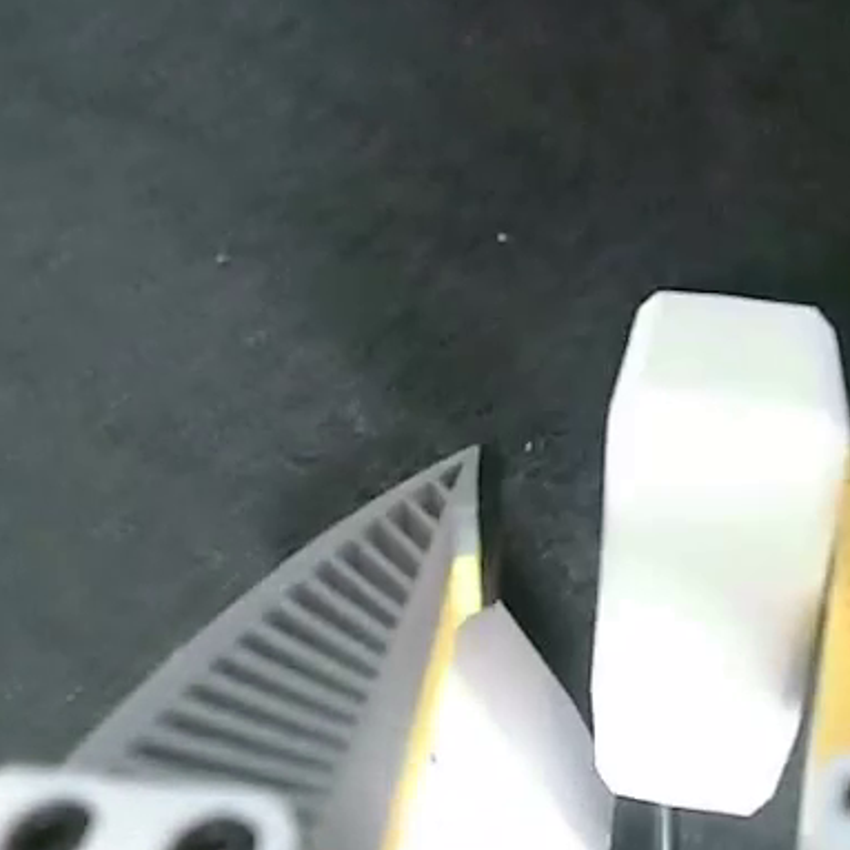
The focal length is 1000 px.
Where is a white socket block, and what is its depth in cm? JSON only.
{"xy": [729, 416], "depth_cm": 11.2}
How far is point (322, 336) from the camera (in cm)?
15.6
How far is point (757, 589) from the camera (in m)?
0.11
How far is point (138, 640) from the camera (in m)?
0.18
